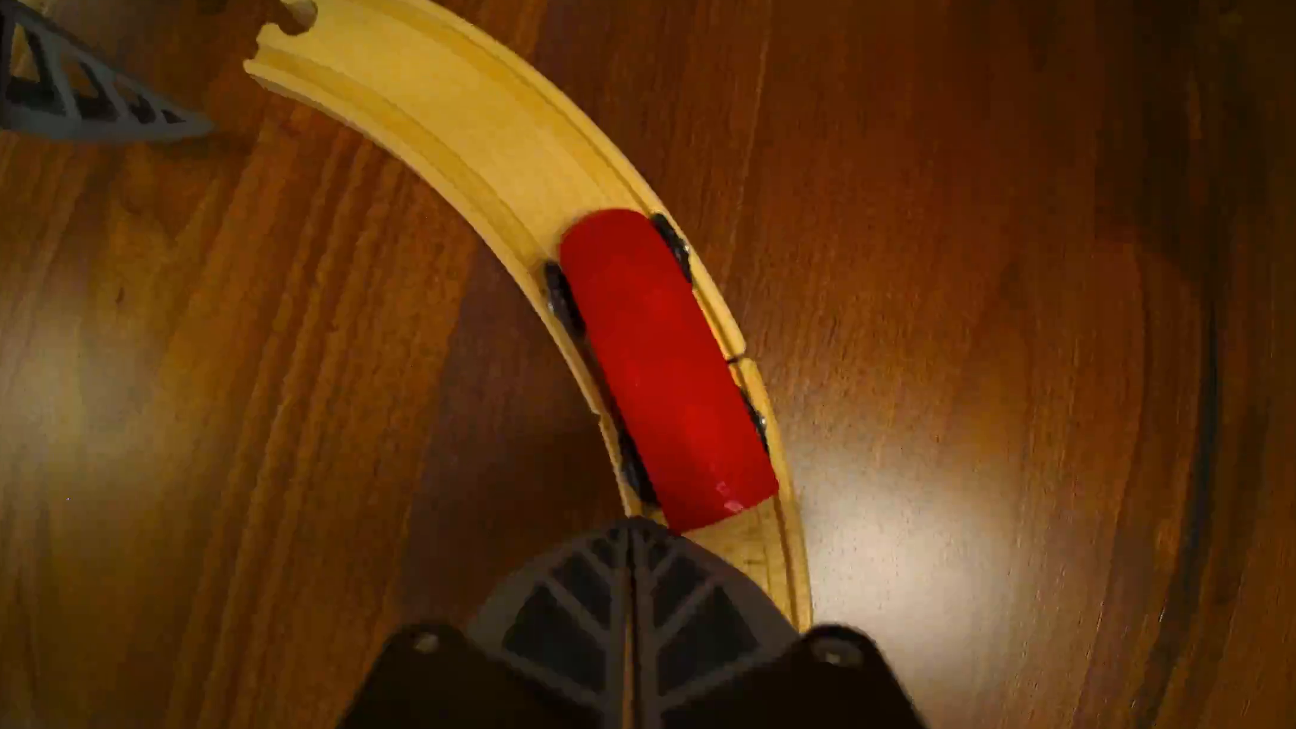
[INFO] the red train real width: 2.5 centimeters.
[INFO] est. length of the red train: 7.1 centimeters.
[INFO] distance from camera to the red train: 11.6 centimeters.
